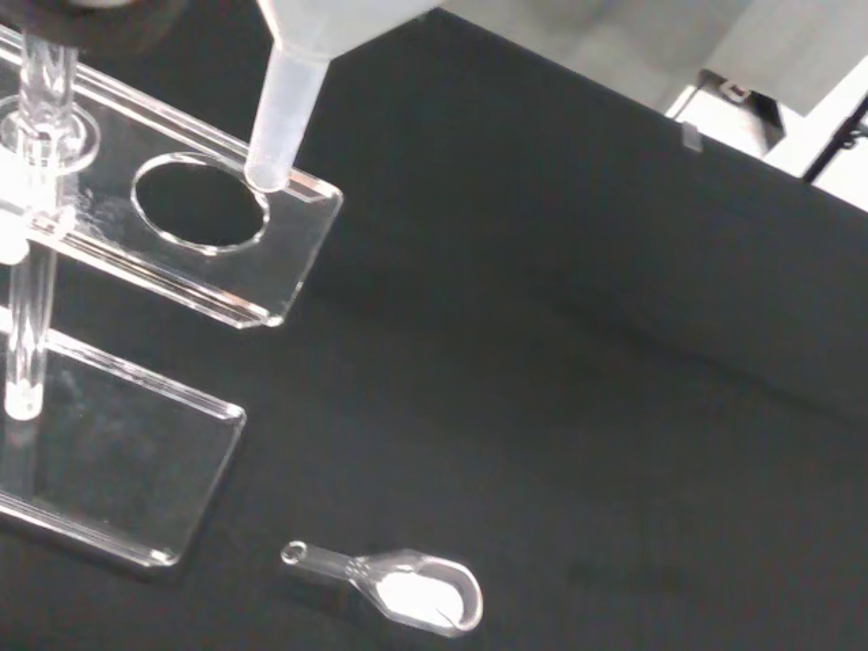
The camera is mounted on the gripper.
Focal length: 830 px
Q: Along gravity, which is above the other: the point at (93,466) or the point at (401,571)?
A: The point at (401,571) is higher.
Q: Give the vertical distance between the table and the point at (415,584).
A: Its height is 1.6 cm.
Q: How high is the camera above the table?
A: It's 40.1 cm up.
